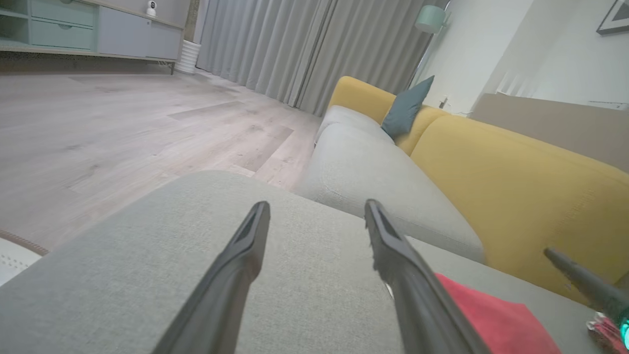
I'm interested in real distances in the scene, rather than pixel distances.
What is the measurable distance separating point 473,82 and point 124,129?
2.304 meters

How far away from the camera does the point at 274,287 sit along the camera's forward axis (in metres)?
0.262

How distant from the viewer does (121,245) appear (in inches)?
10.05

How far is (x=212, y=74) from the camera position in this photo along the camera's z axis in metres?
3.688

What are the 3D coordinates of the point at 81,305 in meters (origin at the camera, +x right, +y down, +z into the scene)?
(-0.195, 0.107, 0.190)

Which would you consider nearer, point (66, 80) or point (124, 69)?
point (66, 80)

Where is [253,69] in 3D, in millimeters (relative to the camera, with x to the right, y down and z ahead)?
(-892, -1567, 3617)

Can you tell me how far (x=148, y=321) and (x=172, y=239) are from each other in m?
0.103

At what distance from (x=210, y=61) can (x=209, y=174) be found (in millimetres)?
3835

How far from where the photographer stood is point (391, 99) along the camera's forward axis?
263.7 centimetres

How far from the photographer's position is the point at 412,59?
341.2cm

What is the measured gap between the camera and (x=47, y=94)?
125.3 cm

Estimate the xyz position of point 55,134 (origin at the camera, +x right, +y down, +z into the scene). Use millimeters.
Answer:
(-1085, -182, 980)

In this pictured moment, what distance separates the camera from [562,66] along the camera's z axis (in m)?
1.415

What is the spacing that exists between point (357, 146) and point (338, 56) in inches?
111.98

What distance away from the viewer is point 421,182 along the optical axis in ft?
3.154

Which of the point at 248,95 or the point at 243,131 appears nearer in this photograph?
the point at 243,131

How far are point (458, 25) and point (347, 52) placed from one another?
1386mm

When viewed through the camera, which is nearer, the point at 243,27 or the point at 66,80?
the point at 66,80

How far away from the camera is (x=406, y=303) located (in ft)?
0.216

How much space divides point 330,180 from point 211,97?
7.166ft

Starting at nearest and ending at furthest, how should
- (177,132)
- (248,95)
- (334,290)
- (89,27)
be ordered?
1. (334,290)
2. (177,132)
3. (89,27)
4. (248,95)

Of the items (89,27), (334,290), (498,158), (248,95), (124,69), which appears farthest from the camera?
(248,95)
